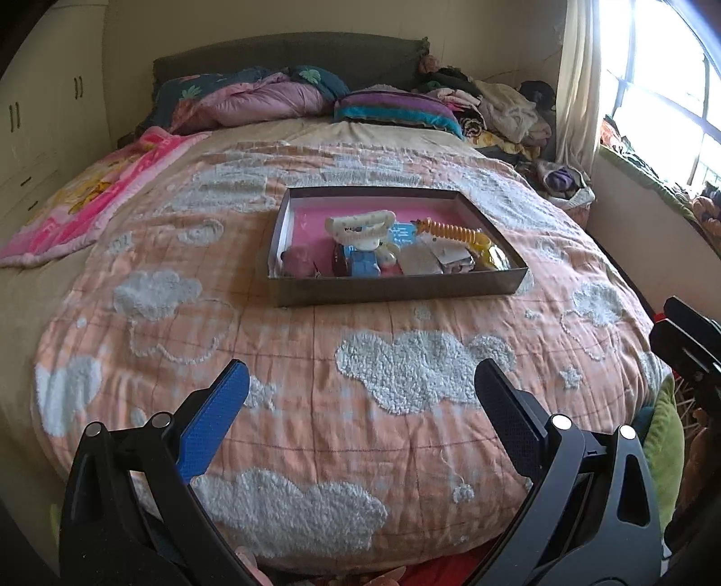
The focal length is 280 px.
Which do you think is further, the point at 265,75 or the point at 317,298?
the point at 265,75

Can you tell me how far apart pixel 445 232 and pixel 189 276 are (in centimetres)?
32.3

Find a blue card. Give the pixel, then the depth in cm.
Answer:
(403, 233), 39.3 cm

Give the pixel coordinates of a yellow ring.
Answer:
(485, 245)

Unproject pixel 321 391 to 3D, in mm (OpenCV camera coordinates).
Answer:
(-32, 87, 220)

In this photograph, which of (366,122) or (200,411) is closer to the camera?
(200,411)

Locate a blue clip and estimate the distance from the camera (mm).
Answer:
[365, 264], 300 mm

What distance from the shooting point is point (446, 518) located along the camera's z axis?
159 mm

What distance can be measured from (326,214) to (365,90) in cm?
109.9

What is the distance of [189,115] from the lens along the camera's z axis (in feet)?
3.035

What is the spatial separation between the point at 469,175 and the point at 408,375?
628 mm

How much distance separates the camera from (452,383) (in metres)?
0.235

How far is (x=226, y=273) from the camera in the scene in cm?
30.9

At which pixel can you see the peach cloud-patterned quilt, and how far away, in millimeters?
(405, 374), 240 millimeters

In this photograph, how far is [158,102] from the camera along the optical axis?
880mm

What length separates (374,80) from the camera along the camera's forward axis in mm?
1611

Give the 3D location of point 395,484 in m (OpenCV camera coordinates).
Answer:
(0.027, 0.150, 0.171)

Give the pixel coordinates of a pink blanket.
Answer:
(81, 203)

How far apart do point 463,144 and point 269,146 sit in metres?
0.791

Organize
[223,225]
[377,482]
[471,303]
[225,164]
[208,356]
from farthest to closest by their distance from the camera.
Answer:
[225,164] → [223,225] → [471,303] → [208,356] → [377,482]

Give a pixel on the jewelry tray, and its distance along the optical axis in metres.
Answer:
(397, 293), 0.289 metres

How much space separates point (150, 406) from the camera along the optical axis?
182 mm

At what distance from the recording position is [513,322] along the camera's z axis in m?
0.286
